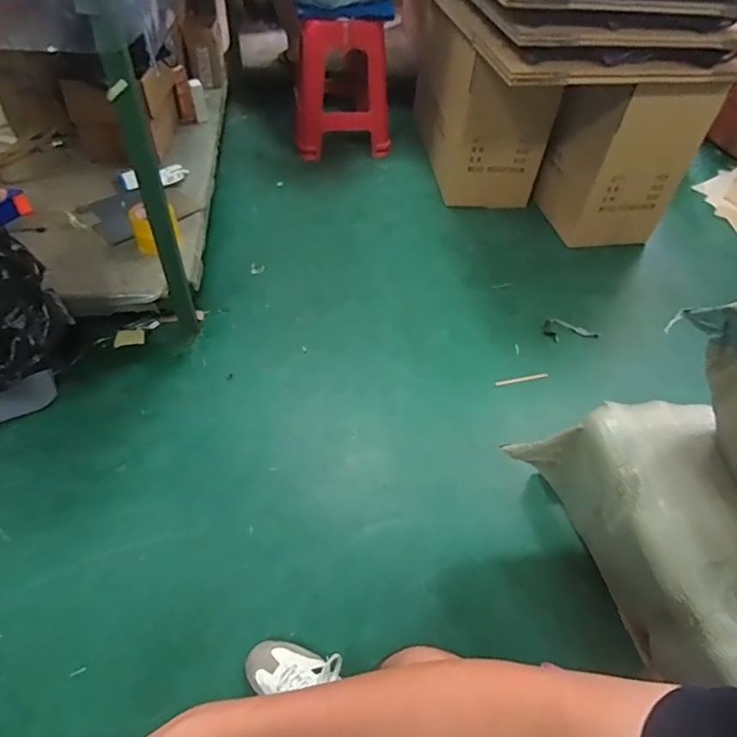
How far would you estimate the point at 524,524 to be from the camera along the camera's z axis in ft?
3.44

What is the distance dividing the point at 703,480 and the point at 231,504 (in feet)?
2.68

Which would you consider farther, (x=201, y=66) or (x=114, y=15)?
(x=201, y=66)

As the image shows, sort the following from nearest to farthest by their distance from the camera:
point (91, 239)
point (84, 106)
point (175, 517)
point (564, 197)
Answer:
point (175, 517) < point (91, 239) < point (84, 106) < point (564, 197)

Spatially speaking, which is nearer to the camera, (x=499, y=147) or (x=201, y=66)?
(x=499, y=147)

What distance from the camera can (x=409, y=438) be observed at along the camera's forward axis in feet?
3.90

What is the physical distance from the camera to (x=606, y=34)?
3.989ft

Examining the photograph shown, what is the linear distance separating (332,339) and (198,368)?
0.35 meters

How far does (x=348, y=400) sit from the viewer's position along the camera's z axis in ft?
4.06

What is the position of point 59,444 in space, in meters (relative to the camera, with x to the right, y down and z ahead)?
(-0.665, 0.164, 1.105)

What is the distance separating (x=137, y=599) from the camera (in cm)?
90.1

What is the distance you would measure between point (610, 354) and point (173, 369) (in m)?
1.15

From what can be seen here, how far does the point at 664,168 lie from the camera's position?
5.054ft

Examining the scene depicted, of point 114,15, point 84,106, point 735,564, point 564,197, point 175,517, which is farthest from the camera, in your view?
point 564,197

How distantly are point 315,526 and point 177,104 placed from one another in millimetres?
1563

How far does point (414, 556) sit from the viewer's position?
979 mm

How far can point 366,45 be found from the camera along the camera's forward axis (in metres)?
1.76

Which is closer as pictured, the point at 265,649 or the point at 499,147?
the point at 265,649

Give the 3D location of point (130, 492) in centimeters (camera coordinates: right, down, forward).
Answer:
(-48.5, 25.2, 104.3)

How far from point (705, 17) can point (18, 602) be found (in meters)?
1.90

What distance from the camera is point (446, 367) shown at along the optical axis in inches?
53.25

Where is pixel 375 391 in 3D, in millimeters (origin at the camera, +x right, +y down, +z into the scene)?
(18, 57, 1274)

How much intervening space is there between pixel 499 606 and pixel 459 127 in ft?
4.62
